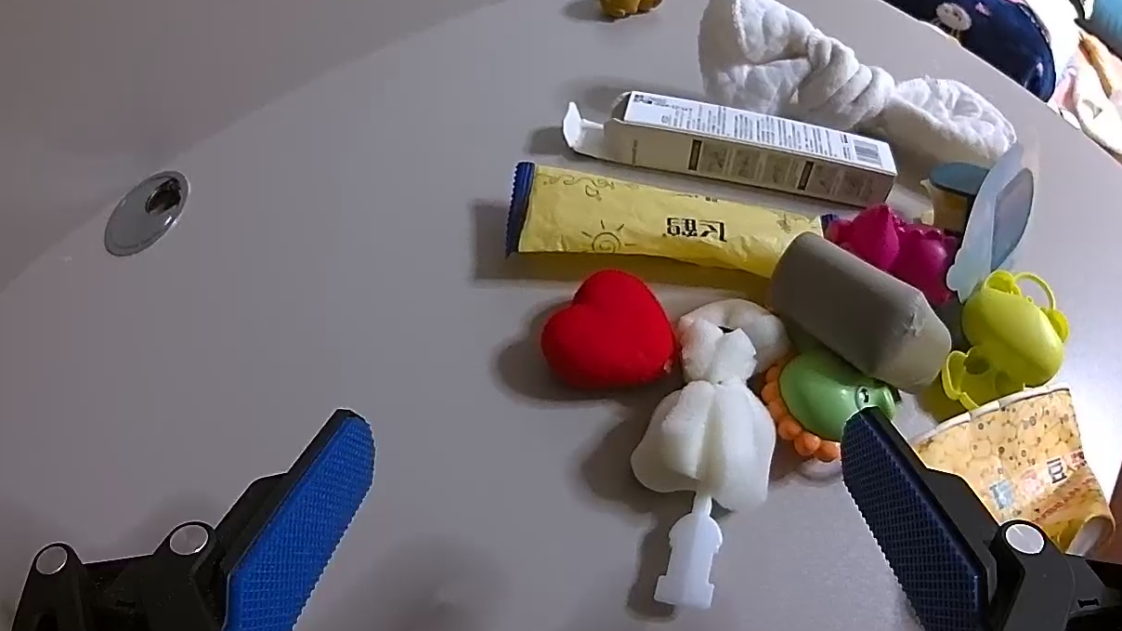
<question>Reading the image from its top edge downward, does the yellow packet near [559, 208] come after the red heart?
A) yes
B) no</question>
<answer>B)</answer>
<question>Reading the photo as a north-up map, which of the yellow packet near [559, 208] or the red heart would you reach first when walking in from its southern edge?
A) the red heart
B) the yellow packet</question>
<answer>A)</answer>
